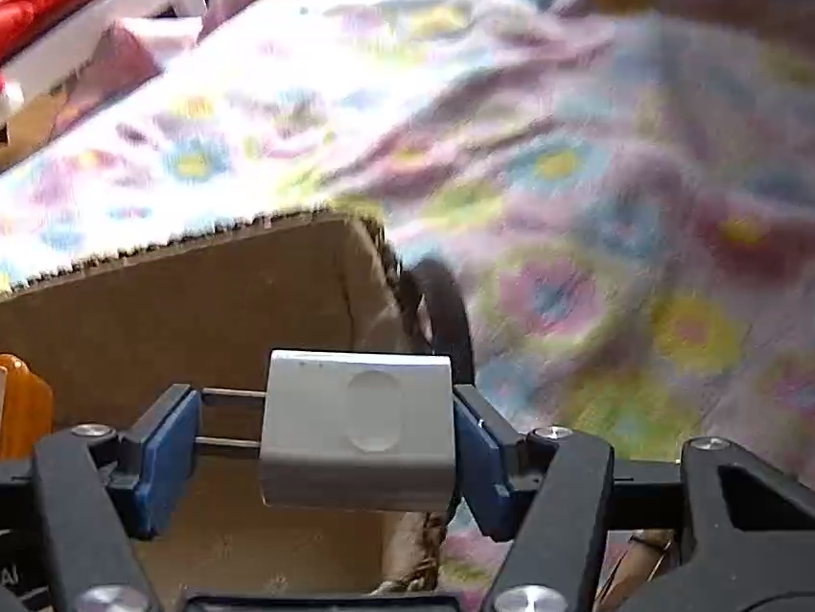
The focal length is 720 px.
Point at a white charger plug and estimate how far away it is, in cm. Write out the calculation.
Location: (357, 432)
Endpoints: (356, 510), (361, 353)
Span in the image = sqrt((361 - 356)^2 + (510 - 353)^2) = 157 px
Actual span ≈ 2.8 cm
Distance from the camera = focal length * actual span / span in the image = 720 * 2.8 / 157 = 12.8 cm
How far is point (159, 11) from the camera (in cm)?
93.3
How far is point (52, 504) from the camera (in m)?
0.07
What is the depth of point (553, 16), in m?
0.58
